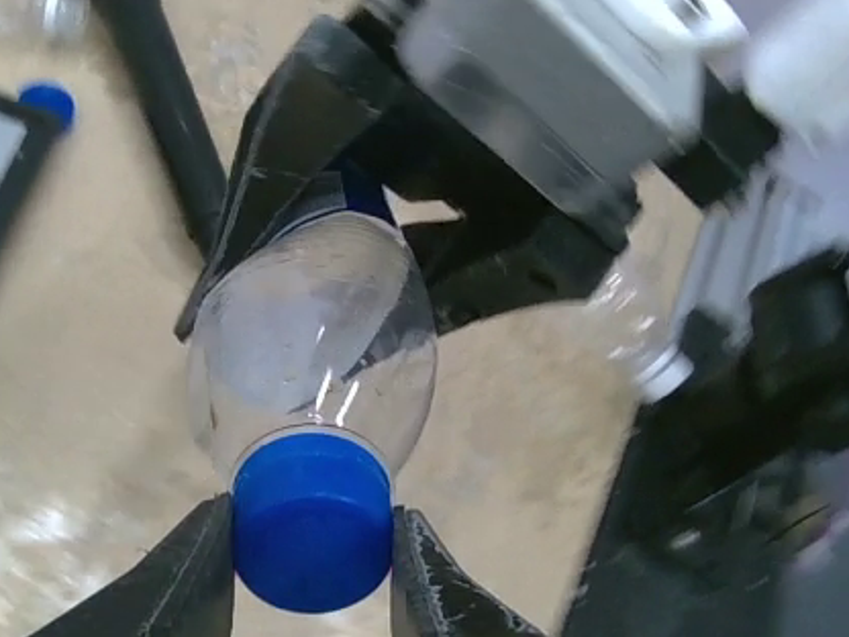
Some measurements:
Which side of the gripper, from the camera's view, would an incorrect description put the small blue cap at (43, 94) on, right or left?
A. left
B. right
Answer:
B. right
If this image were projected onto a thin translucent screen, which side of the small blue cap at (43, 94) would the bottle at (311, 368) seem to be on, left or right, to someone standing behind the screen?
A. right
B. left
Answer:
B. left
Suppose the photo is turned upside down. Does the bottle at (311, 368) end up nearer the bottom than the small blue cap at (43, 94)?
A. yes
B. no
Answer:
B. no
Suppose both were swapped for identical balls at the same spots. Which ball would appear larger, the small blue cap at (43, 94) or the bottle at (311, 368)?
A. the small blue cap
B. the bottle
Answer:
B. the bottle
